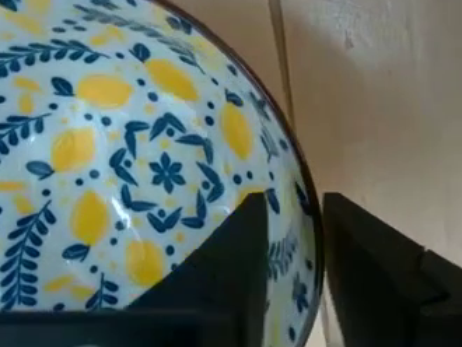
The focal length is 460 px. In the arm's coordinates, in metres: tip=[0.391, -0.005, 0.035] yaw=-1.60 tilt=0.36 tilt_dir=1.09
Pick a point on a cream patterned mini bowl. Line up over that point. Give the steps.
Cream patterned mini bowl: pixel (93, 135)
Where the gripper would land: (304, 218)
Offset right in the image ≈ -0.078 m
Offset up in the image ≈ 0.011 m
Image right, in the arm's axes = (cos(yaw), sin(yaw)) = (cos(-1.60), sin(-1.60)) = (-0.029, -1.000)
Image up, in the arm's axes = (-sin(yaw), cos(yaw)) = (1.000, -0.029)
Move = offset right × image right + offset up × image up = -0.078 × (-0.029, -1.000) + 0.011 × (1.000, -0.029) = (0.013, 0.078) m
Goal = tip + move = (0.391, -0.005) + (0.013, 0.078) = (0.404, 0.073) m
Distance to move = √(0.013² + 0.078²) = 0.079 m
Lined up before moving (within 0.02 m)? 0.079 ≥ 0.02, so no
